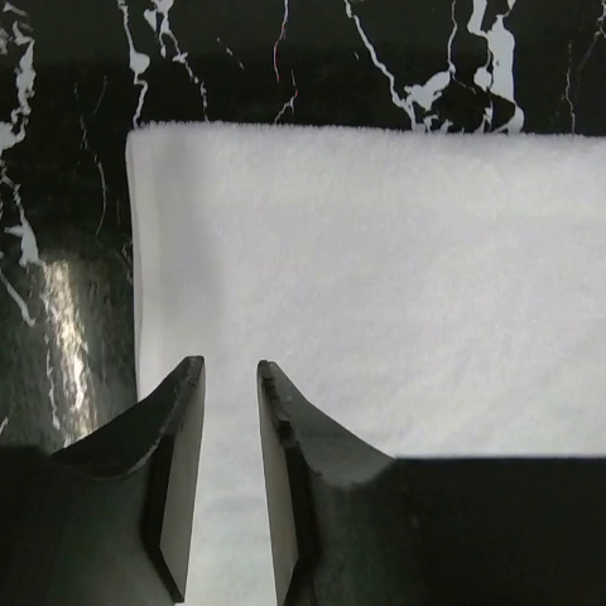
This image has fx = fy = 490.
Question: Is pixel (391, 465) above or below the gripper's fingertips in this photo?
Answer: In the photo, pixel (391, 465) is below the gripper's fingertips.

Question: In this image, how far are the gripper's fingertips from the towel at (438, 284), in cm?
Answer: 11.7 cm, roughly.

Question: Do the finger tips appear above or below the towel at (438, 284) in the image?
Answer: In the image, the finger tips are below the towel at (438, 284).

